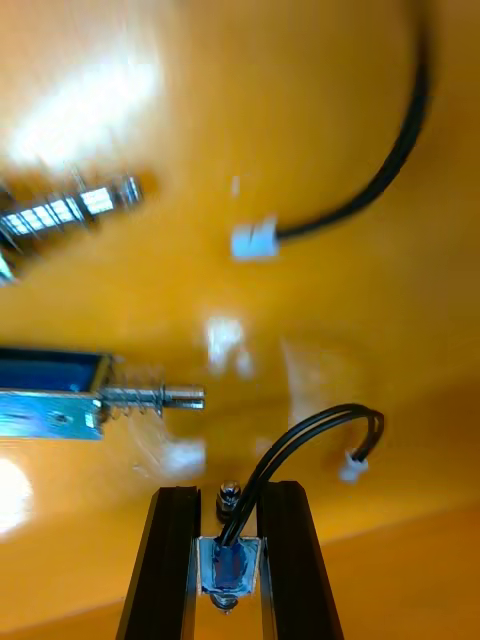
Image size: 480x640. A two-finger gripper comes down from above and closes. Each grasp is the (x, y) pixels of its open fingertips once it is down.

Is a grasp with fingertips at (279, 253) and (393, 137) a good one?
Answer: No

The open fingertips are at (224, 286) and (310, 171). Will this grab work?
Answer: No

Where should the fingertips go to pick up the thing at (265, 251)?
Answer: [[290, 134], [369, 254]]

